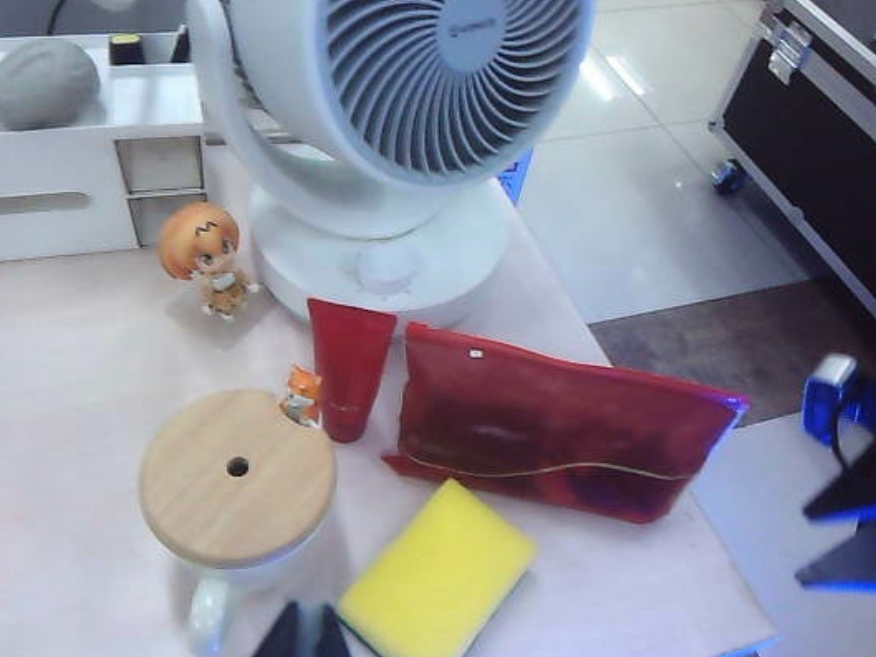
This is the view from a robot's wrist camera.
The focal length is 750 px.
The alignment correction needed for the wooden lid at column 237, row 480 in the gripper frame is 7 centimetres left and 20 centimetres down.
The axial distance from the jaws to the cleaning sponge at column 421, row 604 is 22 centimetres.
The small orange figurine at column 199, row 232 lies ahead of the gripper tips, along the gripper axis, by 40 centimetres.
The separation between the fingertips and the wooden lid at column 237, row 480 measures 32 centimetres.
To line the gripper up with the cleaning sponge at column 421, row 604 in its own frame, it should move 3 centimetres right and 27 centimetres down.
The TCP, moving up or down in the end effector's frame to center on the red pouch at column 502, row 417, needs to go 21 centimetres down.
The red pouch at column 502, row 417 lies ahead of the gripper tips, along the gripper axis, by 31 centimetres.
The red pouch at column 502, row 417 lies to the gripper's right.
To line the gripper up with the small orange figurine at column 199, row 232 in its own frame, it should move 12 centimetres left and 12 centimetres down.
